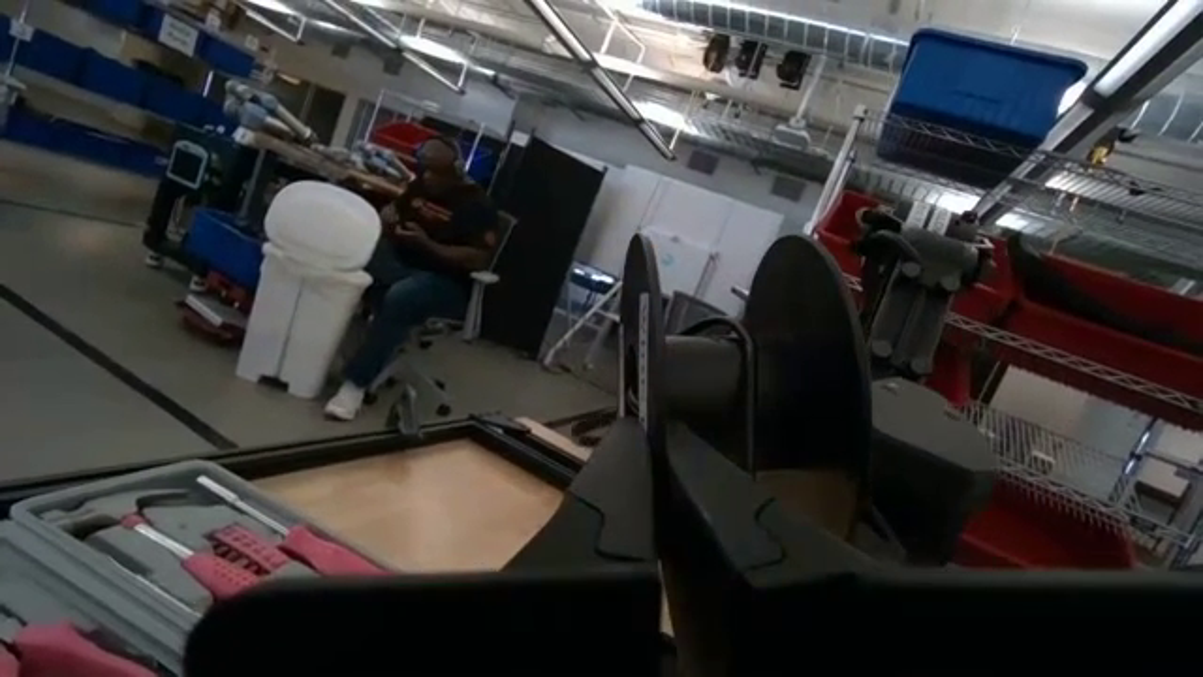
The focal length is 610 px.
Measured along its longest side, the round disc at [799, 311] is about 2.1 inches.
